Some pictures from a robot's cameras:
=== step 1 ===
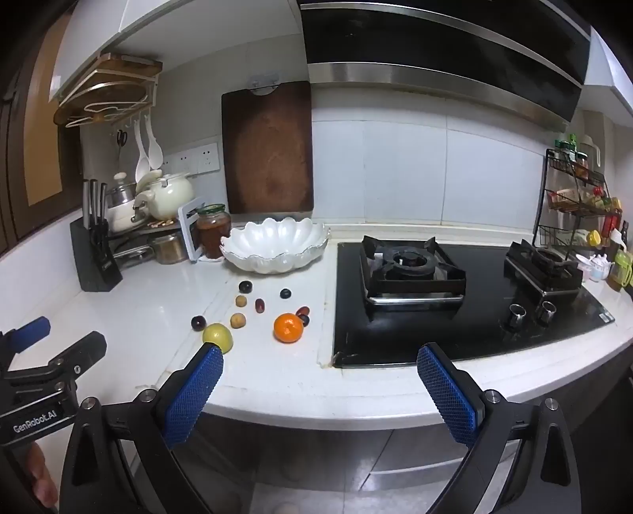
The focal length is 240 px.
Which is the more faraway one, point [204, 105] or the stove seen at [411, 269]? point [204, 105]
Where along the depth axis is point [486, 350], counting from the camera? 30cm
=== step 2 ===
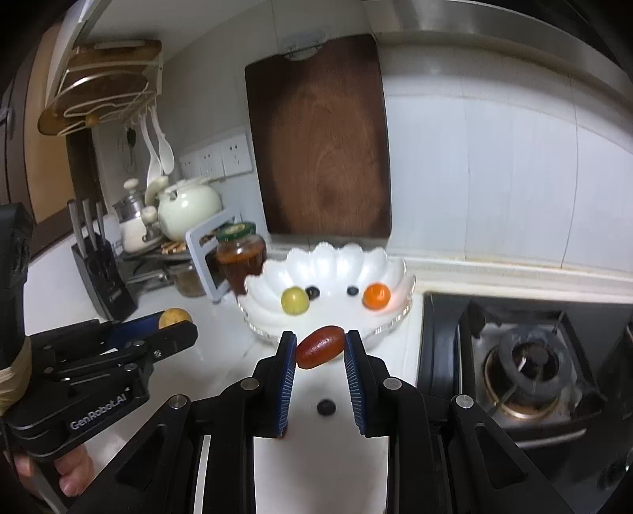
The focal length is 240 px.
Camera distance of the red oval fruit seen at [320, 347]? 12cm
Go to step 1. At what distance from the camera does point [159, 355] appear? 33cm
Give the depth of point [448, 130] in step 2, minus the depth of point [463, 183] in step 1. -31cm
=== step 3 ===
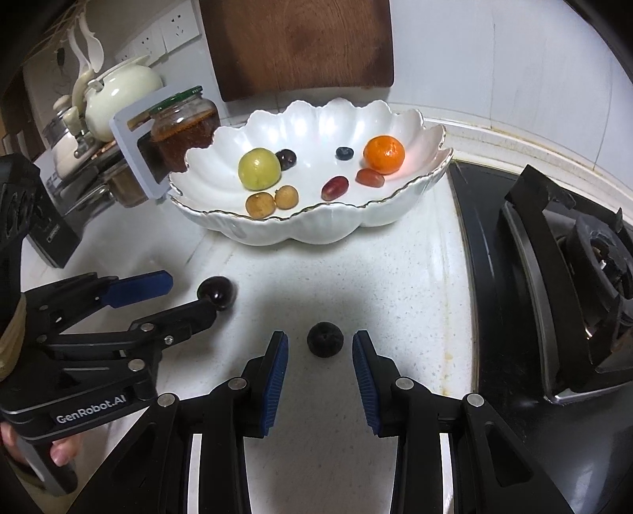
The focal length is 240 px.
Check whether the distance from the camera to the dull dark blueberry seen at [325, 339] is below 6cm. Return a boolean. false
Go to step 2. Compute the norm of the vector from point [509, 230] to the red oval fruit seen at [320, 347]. 45cm
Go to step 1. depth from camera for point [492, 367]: 28cm
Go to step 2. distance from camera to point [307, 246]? 55cm
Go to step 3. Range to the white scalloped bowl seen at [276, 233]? 16cm
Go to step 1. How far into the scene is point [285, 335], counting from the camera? 35cm
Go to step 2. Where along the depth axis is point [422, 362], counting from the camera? 29cm
